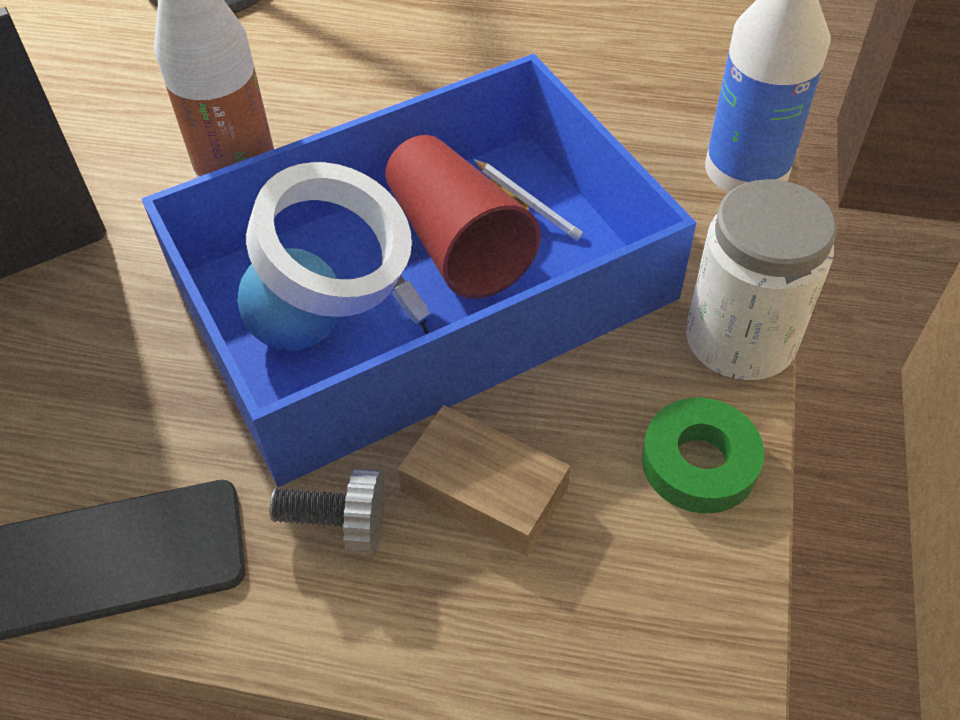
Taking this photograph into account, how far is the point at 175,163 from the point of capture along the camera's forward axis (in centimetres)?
79.0

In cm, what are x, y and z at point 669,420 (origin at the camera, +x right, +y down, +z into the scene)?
(11.6, 3.7, 61.6)

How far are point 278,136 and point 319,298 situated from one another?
0.253 meters

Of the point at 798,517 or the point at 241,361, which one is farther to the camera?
the point at 798,517

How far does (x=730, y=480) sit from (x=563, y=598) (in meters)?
0.120

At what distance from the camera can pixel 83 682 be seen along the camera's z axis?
130.7 cm

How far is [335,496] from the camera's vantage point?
57.6 cm

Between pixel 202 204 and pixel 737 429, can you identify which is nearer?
pixel 737 429

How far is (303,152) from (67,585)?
31.8 centimetres

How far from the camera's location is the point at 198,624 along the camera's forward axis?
0.564m

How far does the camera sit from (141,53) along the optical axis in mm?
874

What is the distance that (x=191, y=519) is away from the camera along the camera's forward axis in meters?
0.594

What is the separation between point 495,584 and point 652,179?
282 millimetres

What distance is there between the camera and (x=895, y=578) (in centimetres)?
137.1

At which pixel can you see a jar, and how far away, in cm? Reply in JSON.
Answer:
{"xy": [760, 278], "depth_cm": 57.7}

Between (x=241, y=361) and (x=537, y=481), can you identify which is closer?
(x=537, y=481)

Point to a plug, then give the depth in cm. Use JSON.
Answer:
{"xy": [410, 301], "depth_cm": 66.9}

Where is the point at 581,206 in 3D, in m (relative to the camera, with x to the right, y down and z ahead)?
(0.075, -0.114, 0.749)

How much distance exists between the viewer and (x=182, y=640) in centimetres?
55.9
